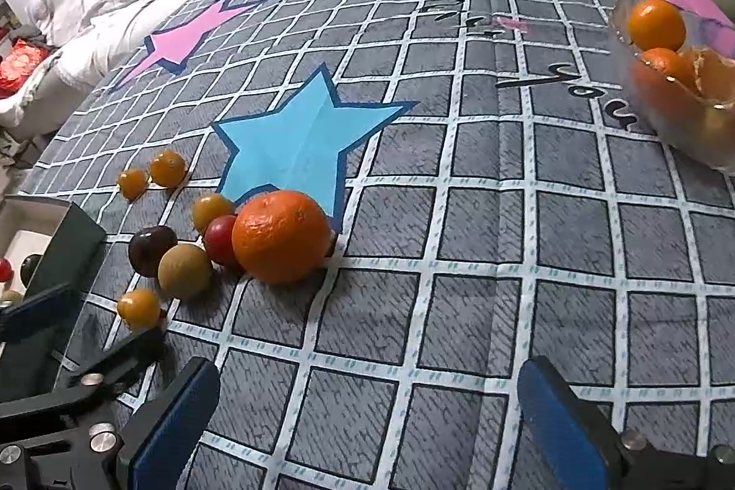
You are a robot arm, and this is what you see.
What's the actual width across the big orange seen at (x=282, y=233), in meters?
The big orange seen at (x=282, y=233): about 0.039 m.
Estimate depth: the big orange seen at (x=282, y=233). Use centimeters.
It's roughly 13.8 cm from the lens.
